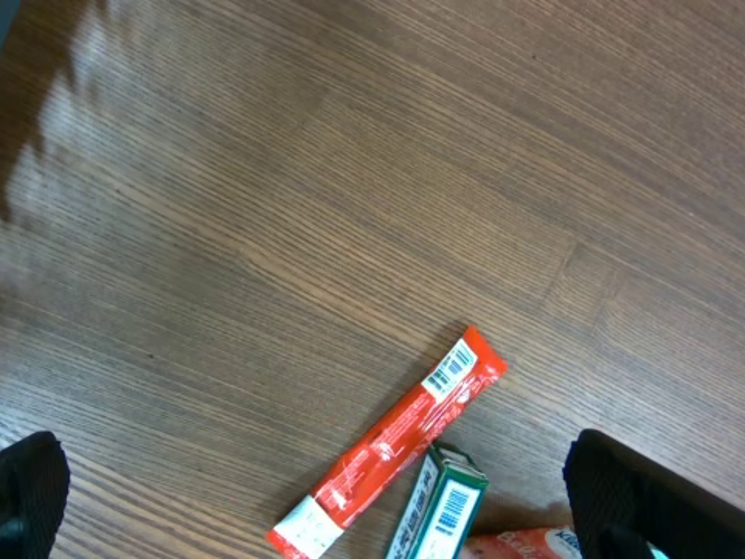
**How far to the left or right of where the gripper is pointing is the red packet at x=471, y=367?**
The TCP must translate sideways to align with the red packet at x=471, y=367, by 82 mm right.

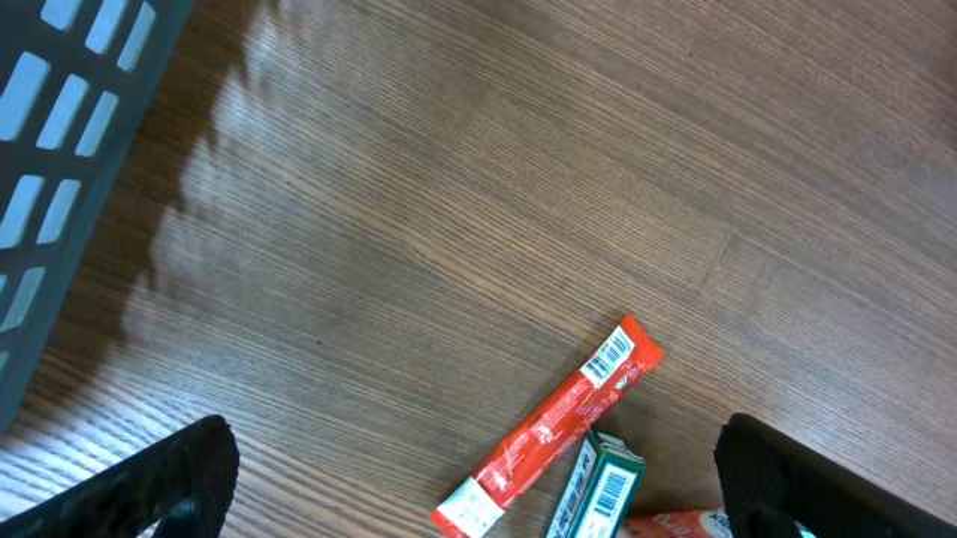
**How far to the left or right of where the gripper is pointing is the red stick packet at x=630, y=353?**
The TCP must translate sideways to align with the red stick packet at x=630, y=353, by 85 mm right.

